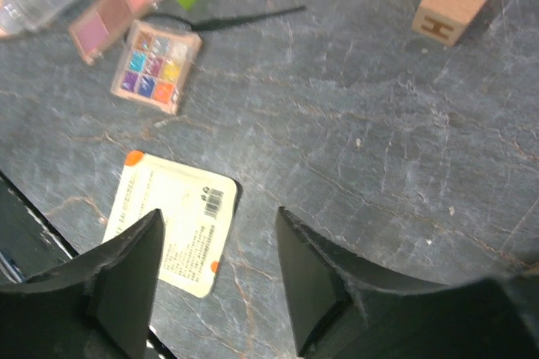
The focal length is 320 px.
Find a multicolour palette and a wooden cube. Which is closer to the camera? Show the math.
Multicolour palette: pixel (162, 48), depth ~ 28.6 cm
Wooden cube: pixel (443, 18), depth ~ 19.2 cm
Depths: 19.2 < 28.6
Closer: wooden cube
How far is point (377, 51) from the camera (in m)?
0.230
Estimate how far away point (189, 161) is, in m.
0.278
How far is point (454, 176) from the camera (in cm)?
20.7
